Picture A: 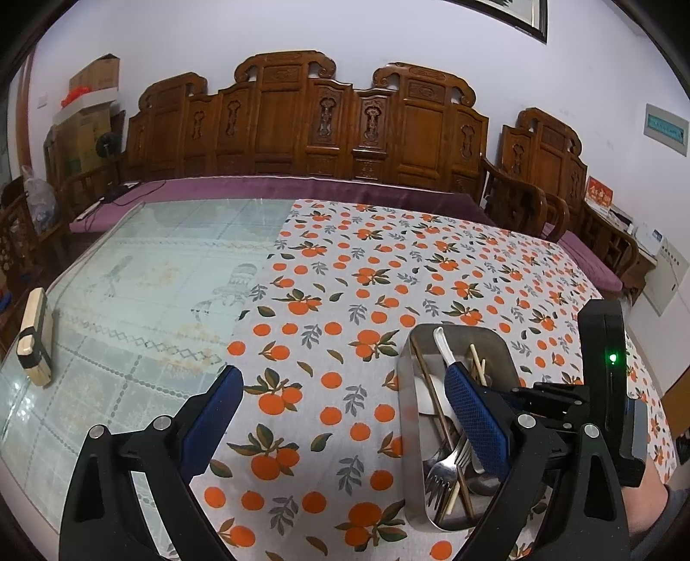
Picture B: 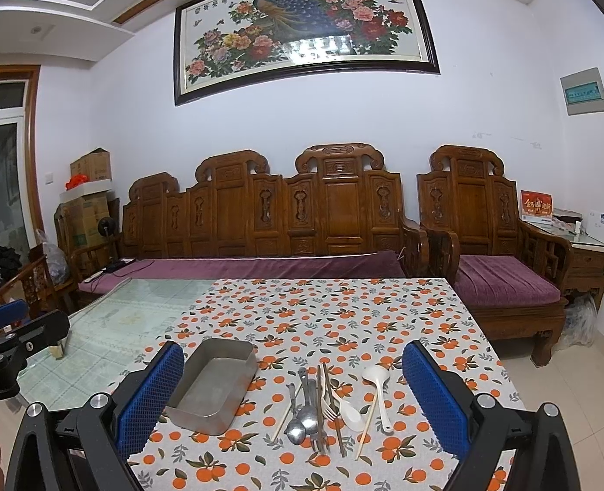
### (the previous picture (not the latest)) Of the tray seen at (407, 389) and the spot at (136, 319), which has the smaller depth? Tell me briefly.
Going with the tray seen at (407, 389).

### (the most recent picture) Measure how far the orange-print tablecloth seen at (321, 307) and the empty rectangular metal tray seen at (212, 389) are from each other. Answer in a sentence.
The distance is about 391 mm.

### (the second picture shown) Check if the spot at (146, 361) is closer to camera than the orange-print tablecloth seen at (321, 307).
yes

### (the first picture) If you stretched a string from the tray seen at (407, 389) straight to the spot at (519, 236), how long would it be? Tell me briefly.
Just about 670 mm.

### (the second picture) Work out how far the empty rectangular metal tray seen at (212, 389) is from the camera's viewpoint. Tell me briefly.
443 mm from the camera.

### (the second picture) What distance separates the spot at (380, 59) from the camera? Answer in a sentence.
I'd estimate 1322 mm.

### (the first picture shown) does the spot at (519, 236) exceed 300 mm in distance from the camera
yes

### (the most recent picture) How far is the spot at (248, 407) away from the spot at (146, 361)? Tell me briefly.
Looks like 305 mm.

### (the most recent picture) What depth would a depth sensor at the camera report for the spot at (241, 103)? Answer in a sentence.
The spot at (241, 103) sits about 1577 mm away.

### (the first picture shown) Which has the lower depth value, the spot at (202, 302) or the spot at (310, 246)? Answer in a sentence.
That would be the spot at (202, 302).

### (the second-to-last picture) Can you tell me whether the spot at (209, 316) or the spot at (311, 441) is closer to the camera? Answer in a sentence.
That would be the spot at (311, 441).

